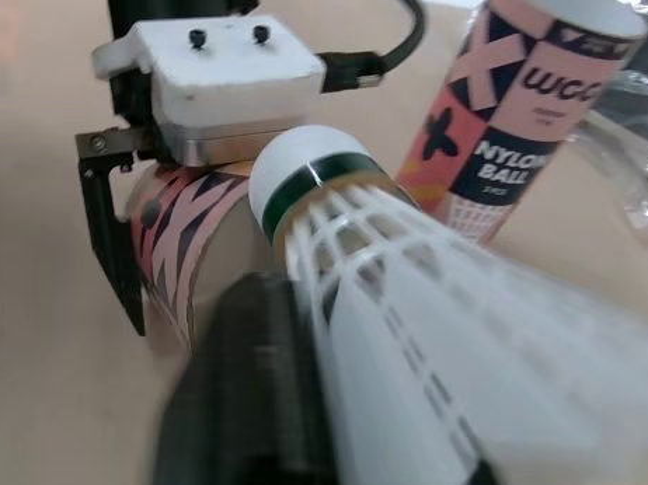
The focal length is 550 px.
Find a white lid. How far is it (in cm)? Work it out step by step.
Location: (303, 145)
Endpoints: (249, 191), (344, 133)
Size in pixels = sqrt((344 - 249)^2 + (191 - 133)^2) = 111 px
True size ≈ 2.3 cm
Depth = focal length * true size / size in pixels = 550 * 2.3 / 111 = 11.4 cm
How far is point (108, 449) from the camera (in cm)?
20.7
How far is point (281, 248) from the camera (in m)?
0.101
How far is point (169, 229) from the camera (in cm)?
17.1
